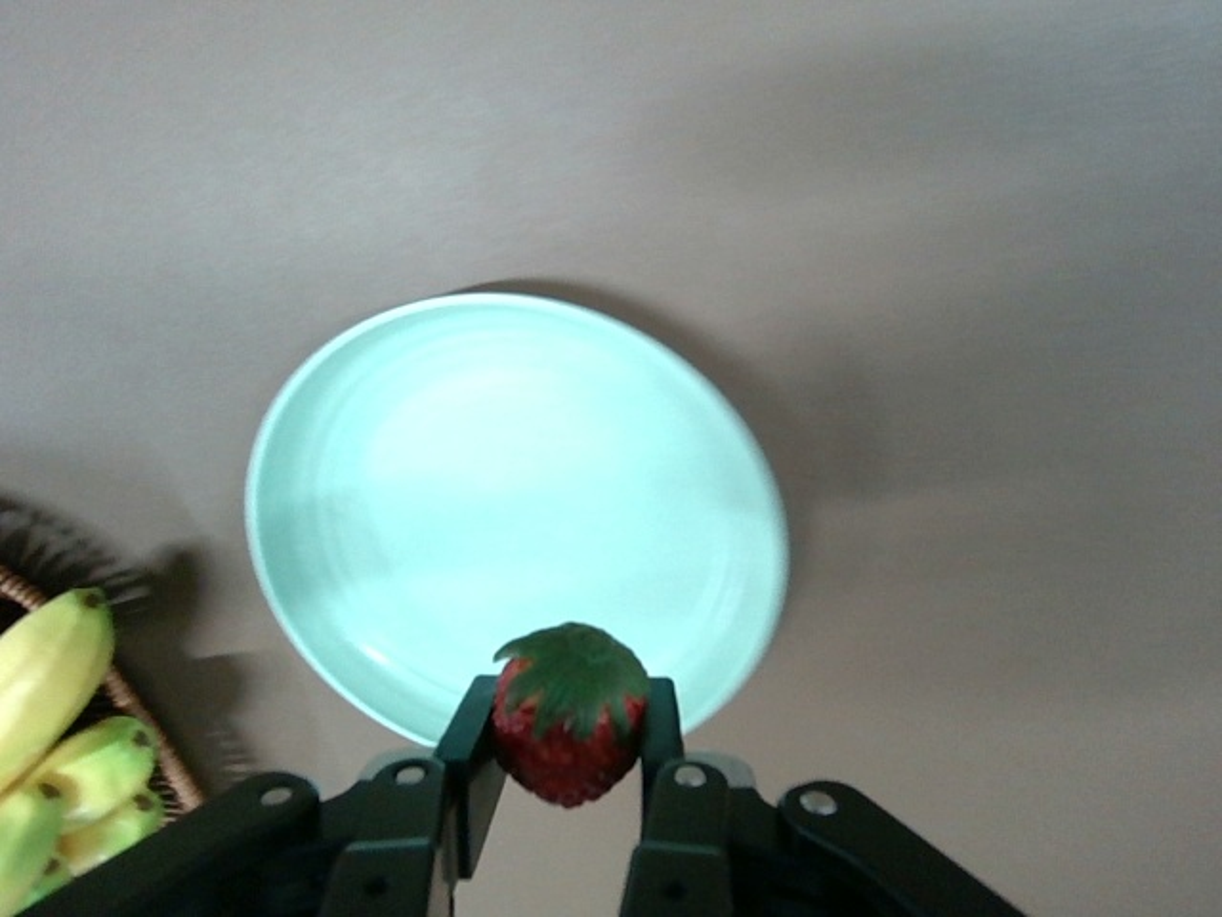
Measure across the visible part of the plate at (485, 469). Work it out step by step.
Real size ≈ 19.4 cm
Edges: (247, 529), (779, 501)
Size in the image = √((779 − 247)² + (529 − 501)²) = 533 px
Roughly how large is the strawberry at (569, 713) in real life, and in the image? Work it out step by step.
Real size ≈ 3.3 cm
Edges: (566, 807), (573, 623)
Size in the image = √((573 − 566)² + (807 − 623)²) = 184 px
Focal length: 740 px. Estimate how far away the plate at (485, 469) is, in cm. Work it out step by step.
Distance from the camera = focal length × real size ÷ size in the image = 740 × 19.4 ÷ 533 = 26.9 cm
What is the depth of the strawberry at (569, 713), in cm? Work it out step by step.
Distance from the camera = focal length × real size ÷ size in the image = 740 × 3.3 ÷ 184 = 13.3 cm
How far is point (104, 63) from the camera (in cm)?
24.0
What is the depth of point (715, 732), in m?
0.324
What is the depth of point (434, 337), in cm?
25.1
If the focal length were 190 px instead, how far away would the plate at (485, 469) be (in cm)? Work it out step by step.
Distance from the camera = focal length × real size ÷ size in the image = 190 × 19.4 ÷ 533 = 6.9 cm
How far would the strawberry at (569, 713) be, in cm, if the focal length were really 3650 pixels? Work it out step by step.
Distance from the camera = focal length × real size ÷ size in the image = 3650 × 3.3 ÷ 184 = 65.5 cm
